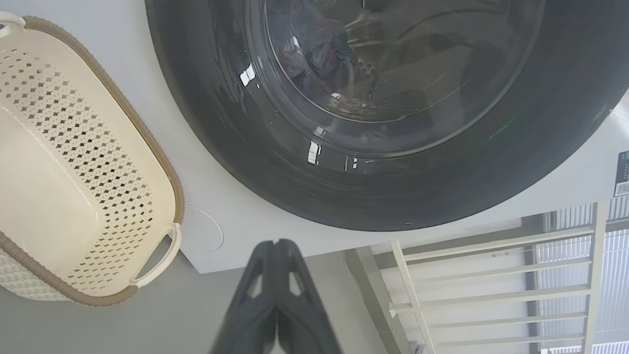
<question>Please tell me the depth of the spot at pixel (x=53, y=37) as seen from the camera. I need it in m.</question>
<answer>0.352 m, roughly.</answer>
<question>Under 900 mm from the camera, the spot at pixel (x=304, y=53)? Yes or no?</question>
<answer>Yes.</answer>
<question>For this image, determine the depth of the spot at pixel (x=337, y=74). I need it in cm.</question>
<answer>42.9 cm.</answer>
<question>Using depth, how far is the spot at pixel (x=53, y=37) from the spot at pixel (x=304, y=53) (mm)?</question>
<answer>Best guess: 279 mm.</answer>
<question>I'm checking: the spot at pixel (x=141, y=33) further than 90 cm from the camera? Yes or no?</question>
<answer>No.</answer>
